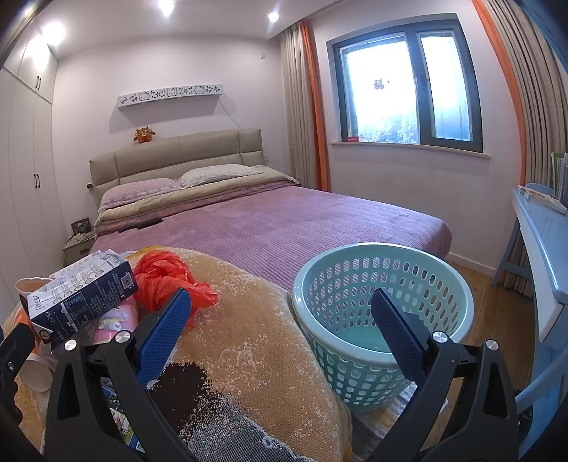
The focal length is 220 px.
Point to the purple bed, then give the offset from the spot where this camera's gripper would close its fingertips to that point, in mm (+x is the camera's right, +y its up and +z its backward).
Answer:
[284,220], offset (0, 90, -960)

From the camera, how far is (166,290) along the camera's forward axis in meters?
0.198

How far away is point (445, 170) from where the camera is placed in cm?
132.2

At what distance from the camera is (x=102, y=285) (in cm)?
15.0

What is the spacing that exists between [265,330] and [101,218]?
157.1 cm

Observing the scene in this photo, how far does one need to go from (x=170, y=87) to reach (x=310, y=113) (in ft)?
5.122

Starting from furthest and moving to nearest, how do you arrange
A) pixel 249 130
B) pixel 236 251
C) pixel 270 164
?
pixel 270 164 > pixel 249 130 > pixel 236 251

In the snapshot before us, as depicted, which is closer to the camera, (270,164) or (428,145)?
(428,145)

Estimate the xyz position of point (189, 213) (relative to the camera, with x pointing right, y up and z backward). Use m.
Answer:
(-0.645, 0.119, -1.386)

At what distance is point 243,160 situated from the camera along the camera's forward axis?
2.276 meters

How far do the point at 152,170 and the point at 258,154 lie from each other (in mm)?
1194

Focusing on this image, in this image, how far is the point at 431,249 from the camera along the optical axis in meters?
0.843

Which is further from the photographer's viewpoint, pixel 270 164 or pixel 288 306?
pixel 270 164

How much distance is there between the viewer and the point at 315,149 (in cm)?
231.7

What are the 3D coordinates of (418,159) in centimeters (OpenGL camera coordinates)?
(111.1, 59.4, -149.4)

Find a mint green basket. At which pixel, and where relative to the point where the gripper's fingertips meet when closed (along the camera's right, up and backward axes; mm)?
[355,373], offset (77, -118, -65)

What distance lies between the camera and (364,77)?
1.728 meters

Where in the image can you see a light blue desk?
[546,249]

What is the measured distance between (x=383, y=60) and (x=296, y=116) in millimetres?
1242

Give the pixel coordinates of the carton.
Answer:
(81, 295)

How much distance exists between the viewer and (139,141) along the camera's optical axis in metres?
1.709
